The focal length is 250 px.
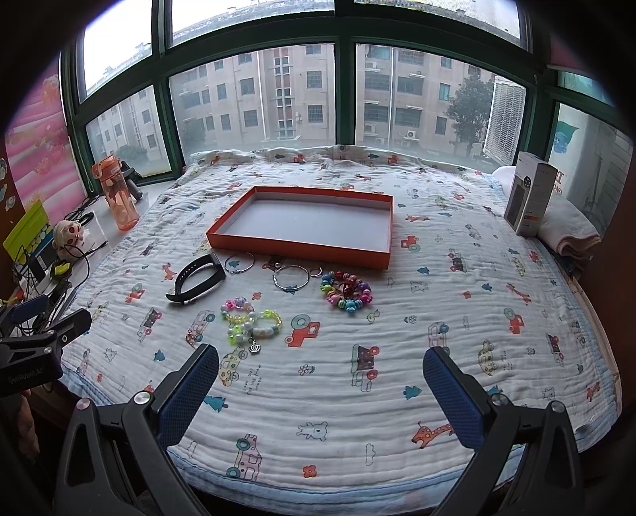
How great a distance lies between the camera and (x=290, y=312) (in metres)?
0.295

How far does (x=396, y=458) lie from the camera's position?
16.3 centimetres

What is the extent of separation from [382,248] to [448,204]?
258 mm

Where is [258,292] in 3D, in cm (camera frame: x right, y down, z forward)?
(-8.2, 2.4, 32.0)

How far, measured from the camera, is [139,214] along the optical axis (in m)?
0.578

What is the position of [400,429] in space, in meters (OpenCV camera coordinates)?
(0.075, 0.143, 0.184)

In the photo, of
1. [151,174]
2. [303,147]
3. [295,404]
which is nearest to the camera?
[295,404]

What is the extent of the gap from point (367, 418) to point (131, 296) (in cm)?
39.0

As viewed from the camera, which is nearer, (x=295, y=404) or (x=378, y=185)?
(x=295, y=404)

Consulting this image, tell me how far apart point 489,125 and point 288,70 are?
0.636 meters

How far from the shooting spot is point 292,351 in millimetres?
255

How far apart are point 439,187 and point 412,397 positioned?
52.6cm

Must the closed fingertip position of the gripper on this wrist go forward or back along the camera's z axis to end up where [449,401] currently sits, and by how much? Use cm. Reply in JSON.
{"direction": "back", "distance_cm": 5.3}

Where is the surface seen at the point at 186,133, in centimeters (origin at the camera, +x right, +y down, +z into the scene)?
(-47.4, -50.5, 66.9)

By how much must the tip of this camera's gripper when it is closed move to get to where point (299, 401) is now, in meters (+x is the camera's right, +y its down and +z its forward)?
(-0.020, 0.085, 0.083)

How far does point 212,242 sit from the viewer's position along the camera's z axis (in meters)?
0.389

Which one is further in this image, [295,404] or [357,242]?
[357,242]

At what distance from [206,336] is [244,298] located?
0.071 meters

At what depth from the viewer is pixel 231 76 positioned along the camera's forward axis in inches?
20.93

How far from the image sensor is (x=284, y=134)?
66.7 centimetres

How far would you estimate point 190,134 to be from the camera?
2.214 ft

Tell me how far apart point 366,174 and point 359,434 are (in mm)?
580

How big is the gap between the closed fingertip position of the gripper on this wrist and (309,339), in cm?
14.2

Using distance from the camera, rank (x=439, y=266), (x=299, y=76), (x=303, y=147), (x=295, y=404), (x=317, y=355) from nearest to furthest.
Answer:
(x=295, y=404) < (x=317, y=355) < (x=439, y=266) < (x=299, y=76) < (x=303, y=147)

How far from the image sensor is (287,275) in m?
0.343

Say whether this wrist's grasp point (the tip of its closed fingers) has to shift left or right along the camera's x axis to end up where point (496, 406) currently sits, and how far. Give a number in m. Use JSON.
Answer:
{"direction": "right", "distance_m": 0.057}

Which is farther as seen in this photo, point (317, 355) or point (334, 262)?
point (334, 262)
